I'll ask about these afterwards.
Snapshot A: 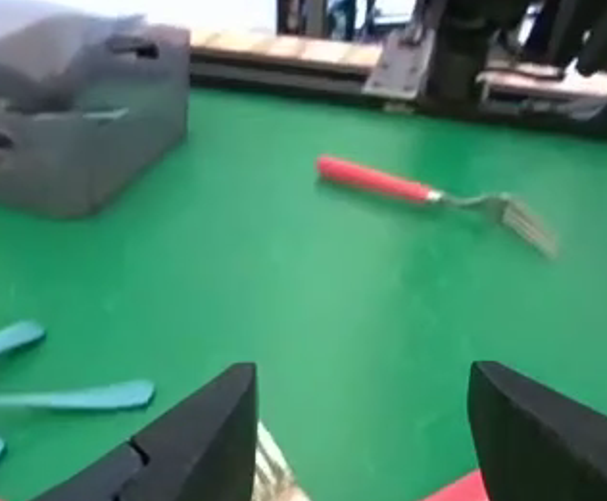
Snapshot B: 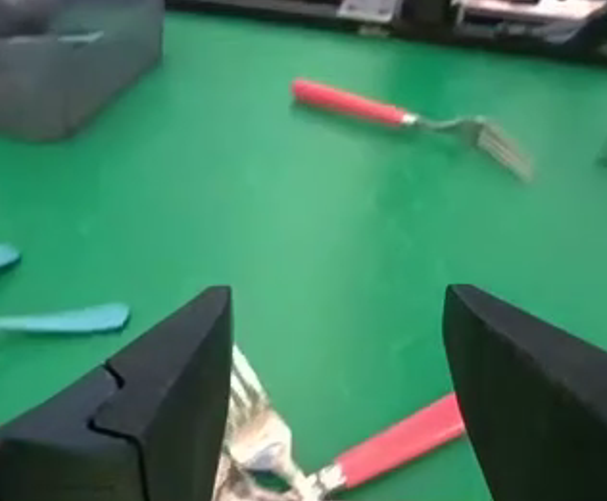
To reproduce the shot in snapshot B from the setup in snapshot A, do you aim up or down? down
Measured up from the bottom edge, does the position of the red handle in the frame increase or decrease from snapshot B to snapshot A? decrease
